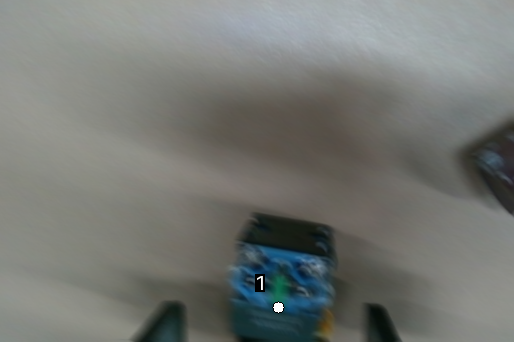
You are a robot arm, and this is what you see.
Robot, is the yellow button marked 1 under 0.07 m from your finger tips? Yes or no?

yes

